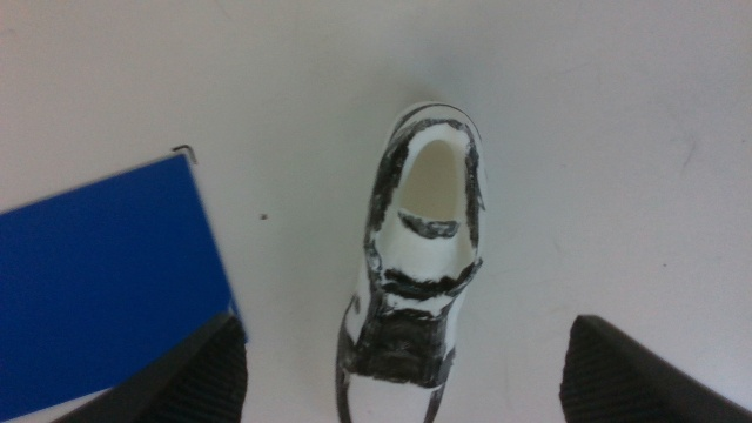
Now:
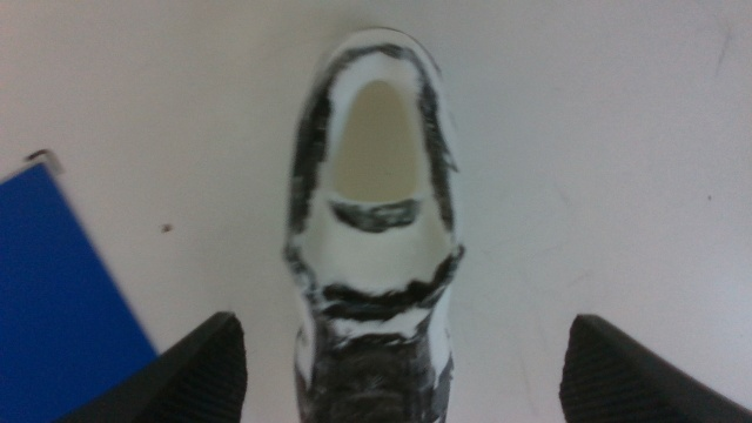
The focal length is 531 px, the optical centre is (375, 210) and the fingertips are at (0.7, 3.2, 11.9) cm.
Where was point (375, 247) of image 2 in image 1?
[425, 248]
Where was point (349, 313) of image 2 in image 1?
[399, 290]
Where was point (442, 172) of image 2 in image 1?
[474, 208]
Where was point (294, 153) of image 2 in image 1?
[376, 179]
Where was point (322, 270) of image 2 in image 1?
[386, 258]
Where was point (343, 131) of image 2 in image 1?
[411, 169]
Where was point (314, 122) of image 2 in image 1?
[394, 161]
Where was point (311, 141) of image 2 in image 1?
[391, 173]
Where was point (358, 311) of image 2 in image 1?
[405, 291]
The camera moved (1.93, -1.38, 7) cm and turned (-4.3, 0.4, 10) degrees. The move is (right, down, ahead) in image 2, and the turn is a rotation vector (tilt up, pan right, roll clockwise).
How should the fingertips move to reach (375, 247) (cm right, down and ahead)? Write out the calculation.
Same point in image 1: (425, 248)
Lens distortion: small
Corrected for the turn = (425, 248) rotated by (4.3, -0.4, -10) degrees = (424, 199)
Shift in x = 424 - 375 = 49 px
Pixels from centre = 424 - 375 = 49 px
Depth = (focal length * move right - pixels from centre * move ahead) / shift = (531 * 1.93 - 49 * 7) / 49 = (1024.83 - 343) / 49 = 681.83 / 49 = 13.9 cm
Right of the camera = (x - centre x) * depth / focal length = (375 - 375) * 13.9 / 531 = 0.0 cm
Down from the camera = (y - centre y) * depth / focal length = (247 - 210) * 13.9 / 531 = 1.0 cm
Offset = (right, down, depth) - fingertips = (0.0, 1.0, 13.9) - (0.7, 3.2, 11.9) = (-0.7, -2.2, 2.0) cm
If I closed now, would that point be between the fingertips? no
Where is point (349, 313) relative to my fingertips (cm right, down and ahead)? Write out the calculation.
Same point in image 1: (399, 290)
Lens distortion: small
Corrected for the turn = (399, 290) rotated by (4.3, -0.4, -10) degrees = (405, 245)
Shift in y = 245 - 313 = -68 px
Pixels from centre = 245 - 210 = 35 px
Depth = (focal length * move down - pixels from centre * move ahead) / shift = (531 * (-1.38) - 35 * 7) / (-68) = (-732.78 - 245) / (-68) = -977.78 / (-68) = 14.4 cm
Right of the camera = (x - centre x) * depth / focal length = (349 - 375) * 14.4 / 531 = -0.7 cm
Down from the camera = (y - centre y) * depth / focal length = (313 - 210) * 14.4 / 531 = 2.8 cm
Offset = (right, down, depth) - fingertips = (-0.7, 2.8, 14.4) - (0.7, 3.2, 11.9) = (-1.4, -0.4, 2.5) cm
If I closed now, would that point be between the fingertips? no
